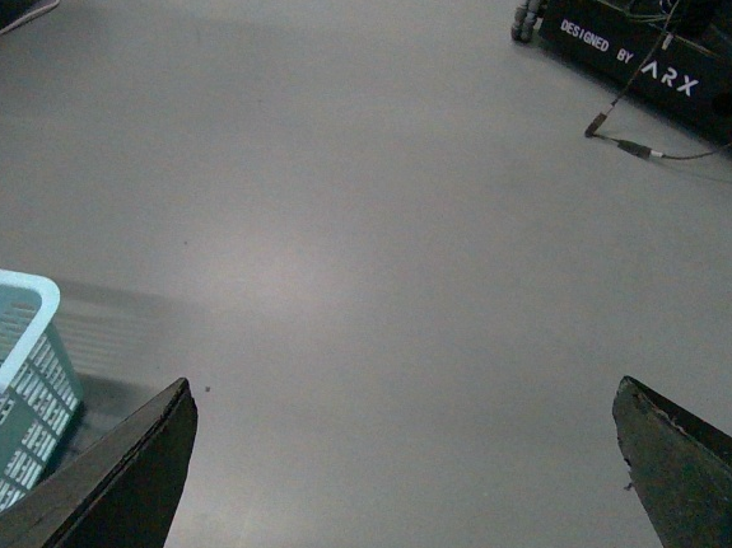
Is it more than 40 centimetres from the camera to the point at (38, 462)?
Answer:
yes
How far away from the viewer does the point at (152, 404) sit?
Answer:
8.8 centimetres
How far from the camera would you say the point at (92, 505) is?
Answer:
6.7 centimetres
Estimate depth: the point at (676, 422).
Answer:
8.4 centimetres
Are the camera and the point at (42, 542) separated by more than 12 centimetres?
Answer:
no
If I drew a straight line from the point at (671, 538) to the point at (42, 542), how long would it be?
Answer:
9.5 centimetres
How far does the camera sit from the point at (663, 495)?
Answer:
8.6 centimetres
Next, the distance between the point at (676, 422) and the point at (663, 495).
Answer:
1.3 centimetres
